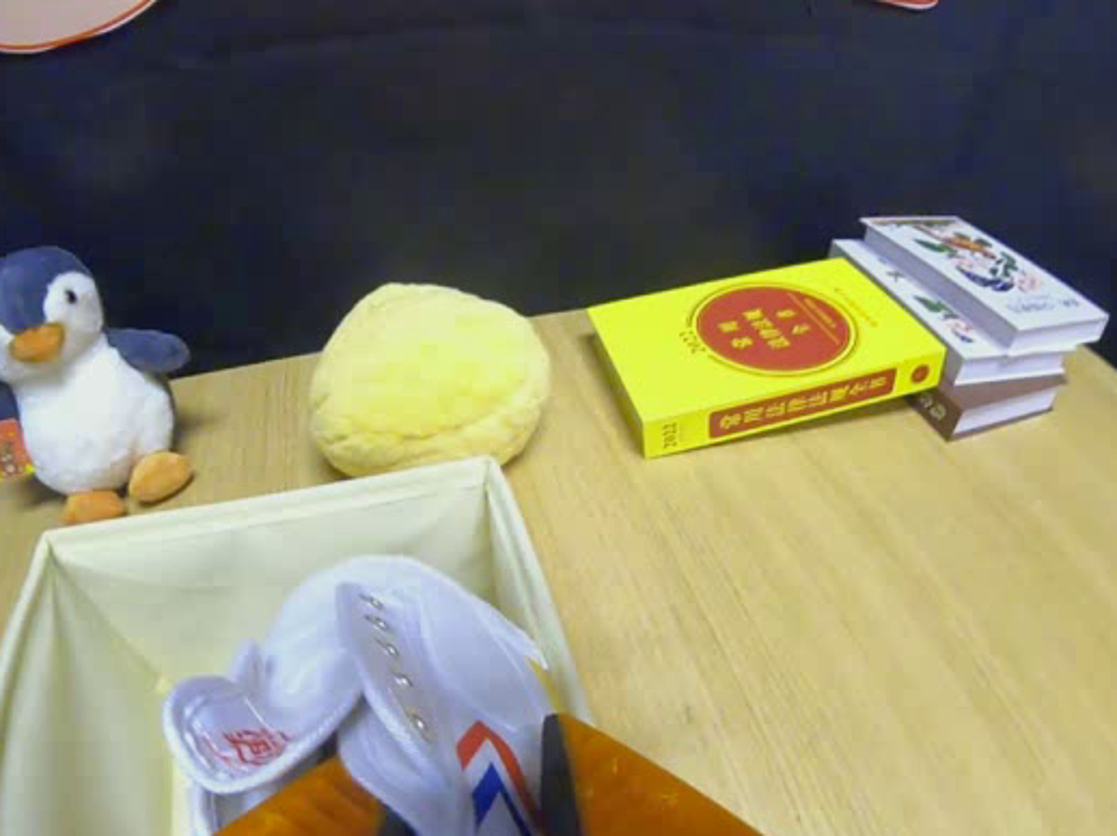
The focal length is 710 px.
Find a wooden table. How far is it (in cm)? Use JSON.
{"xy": [906, 653], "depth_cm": 34.3}
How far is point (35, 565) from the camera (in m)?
0.253
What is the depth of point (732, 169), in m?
0.657
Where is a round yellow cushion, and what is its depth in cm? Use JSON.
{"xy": [428, 375], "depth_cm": 42.5}
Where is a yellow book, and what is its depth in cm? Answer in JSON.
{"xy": [760, 354], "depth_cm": 51.3}
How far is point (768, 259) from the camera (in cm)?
72.9
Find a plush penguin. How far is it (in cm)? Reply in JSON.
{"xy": [74, 380], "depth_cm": 43.2}
